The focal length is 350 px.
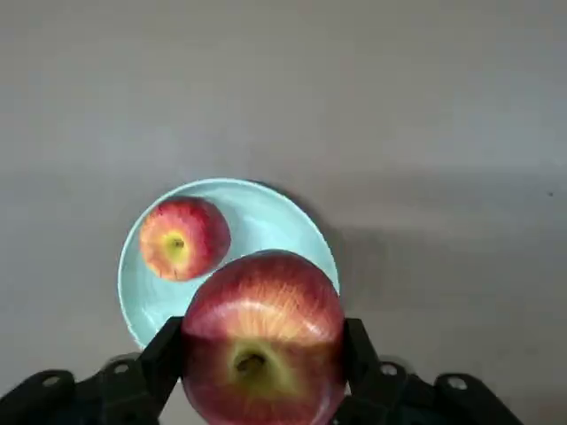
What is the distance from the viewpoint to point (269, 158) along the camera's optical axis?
1.012 feet

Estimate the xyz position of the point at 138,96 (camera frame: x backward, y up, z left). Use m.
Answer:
(-0.315, 0.112, 0.135)

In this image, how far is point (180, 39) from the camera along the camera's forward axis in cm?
30.4

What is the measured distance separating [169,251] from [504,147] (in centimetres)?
28.7

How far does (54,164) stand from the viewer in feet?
1.089

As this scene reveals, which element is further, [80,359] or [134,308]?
[80,359]

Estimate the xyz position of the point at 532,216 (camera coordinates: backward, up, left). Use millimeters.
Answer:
(-290, 1, -211)

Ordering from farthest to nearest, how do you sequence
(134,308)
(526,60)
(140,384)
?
(134,308) → (526,60) → (140,384)

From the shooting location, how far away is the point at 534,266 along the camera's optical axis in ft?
0.968

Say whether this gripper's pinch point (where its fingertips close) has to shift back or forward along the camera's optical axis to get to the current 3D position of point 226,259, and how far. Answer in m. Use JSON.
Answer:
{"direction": "forward", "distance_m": 0.157}

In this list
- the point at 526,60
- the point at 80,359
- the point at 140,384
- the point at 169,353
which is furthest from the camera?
the point at 80,359

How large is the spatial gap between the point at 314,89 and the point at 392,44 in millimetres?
74

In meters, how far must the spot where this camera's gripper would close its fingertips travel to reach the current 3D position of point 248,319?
0.035

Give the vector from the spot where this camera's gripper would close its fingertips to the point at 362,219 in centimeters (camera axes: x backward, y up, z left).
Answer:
(-15.0, 4.9, -7.7)

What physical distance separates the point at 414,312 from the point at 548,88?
0.217 m

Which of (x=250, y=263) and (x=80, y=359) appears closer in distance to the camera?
(x=250, y=263)

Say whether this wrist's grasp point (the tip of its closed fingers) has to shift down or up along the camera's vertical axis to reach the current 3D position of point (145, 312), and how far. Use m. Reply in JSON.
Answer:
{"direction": "down", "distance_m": 0.040}

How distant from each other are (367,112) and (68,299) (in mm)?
344

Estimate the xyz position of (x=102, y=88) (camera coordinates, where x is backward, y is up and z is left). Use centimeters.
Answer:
(-31.8, 12.0, 17.0)

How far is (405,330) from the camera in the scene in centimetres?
31.4

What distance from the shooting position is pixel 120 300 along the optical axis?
0.315 m

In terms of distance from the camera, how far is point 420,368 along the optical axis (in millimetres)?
317

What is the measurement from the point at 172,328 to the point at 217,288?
23 millimetres

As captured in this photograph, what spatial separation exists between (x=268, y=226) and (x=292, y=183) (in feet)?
0.143

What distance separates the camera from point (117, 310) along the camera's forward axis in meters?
0.344

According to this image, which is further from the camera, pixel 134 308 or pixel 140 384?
pixel 134 308

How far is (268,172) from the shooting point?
0.310 meters
